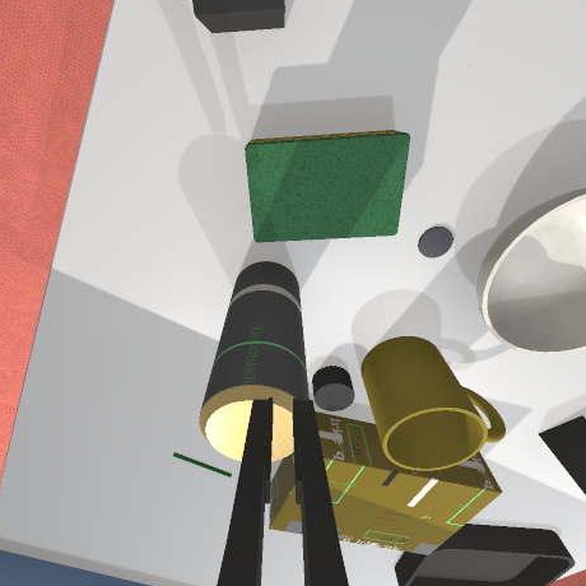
My fingers reach the bowl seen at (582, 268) once I move 228 mm right, 22 mm up and 132 mm forward.
My fingers reach the sponge seen at (326, 185) once I move 26 mm right, 83 mm up and 98 mm forward.
In the wrist camera image, the vertical offset of the coin seen at (435, 242) from the gripper's pointing line is 41 mm up.
To face the can head-on, the hand should translate 12 mm left and 6 mm up.
